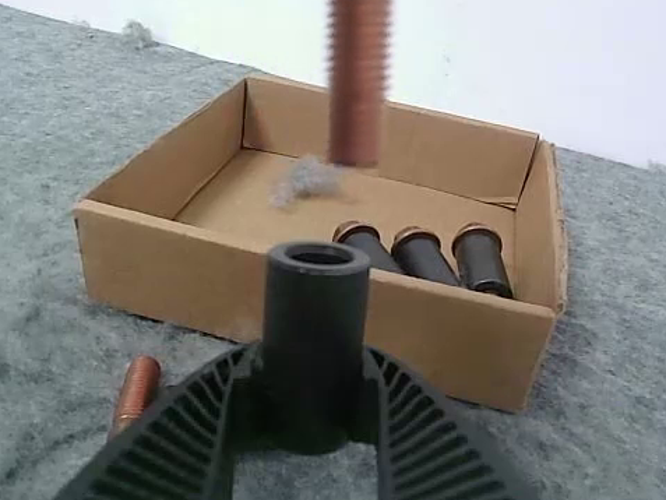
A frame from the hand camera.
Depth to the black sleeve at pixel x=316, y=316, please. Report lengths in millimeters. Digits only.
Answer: 108
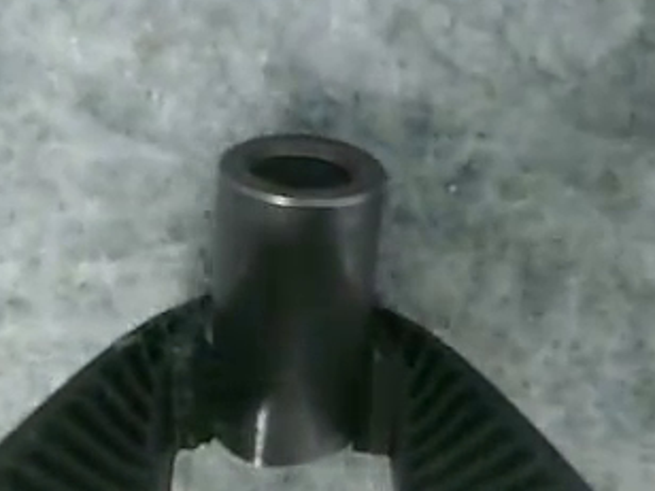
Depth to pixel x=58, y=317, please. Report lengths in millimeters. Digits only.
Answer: 125
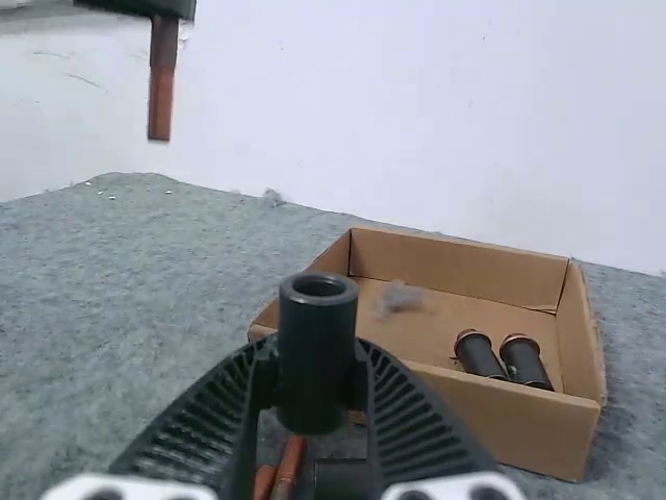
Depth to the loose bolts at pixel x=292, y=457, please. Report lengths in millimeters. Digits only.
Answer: 203
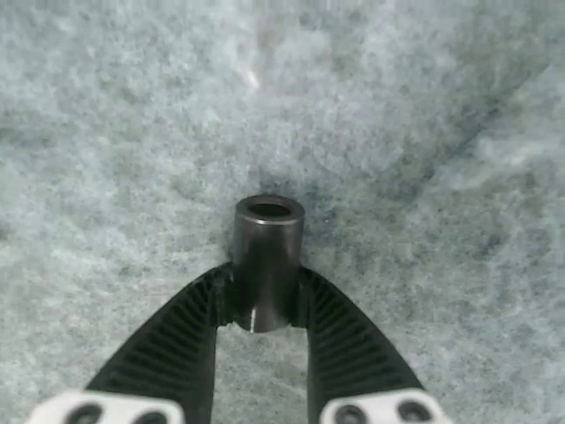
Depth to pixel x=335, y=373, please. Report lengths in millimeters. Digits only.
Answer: 86
